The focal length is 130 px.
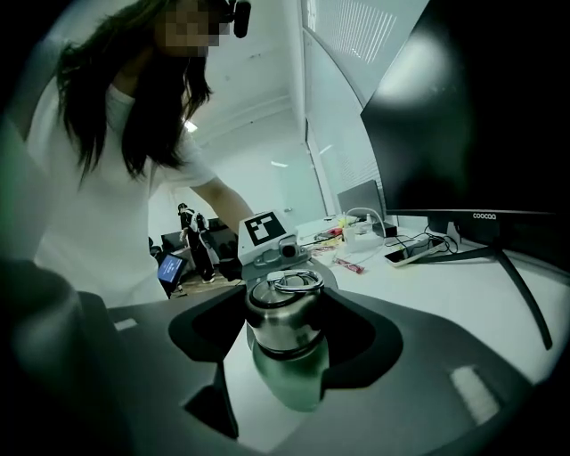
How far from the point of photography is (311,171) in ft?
8.768

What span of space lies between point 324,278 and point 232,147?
3593mm

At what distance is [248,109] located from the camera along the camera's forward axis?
2444 millimetres

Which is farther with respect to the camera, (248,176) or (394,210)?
(248,176)

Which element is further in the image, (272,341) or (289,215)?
(289,215)

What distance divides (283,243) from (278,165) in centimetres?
290.0

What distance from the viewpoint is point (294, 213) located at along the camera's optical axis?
2894 millimetres

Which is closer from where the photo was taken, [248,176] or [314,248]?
[314,248]

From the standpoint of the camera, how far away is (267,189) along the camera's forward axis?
114.57 inches

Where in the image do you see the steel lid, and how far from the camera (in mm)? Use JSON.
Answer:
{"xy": [283, 306], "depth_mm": 72}

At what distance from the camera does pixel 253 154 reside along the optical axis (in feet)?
9.296

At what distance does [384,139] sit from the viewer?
299 mm

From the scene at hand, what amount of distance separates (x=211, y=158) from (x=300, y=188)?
8.019ft

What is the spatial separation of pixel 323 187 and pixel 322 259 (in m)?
2.296

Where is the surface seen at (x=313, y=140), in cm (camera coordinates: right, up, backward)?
(47.6, 139.8, -205.9)

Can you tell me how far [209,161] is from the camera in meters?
3.058

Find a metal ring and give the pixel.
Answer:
[295, 283]

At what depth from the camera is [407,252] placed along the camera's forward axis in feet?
0.900

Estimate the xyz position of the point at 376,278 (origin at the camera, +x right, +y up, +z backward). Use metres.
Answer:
(0.199, -0.124, -0.251)
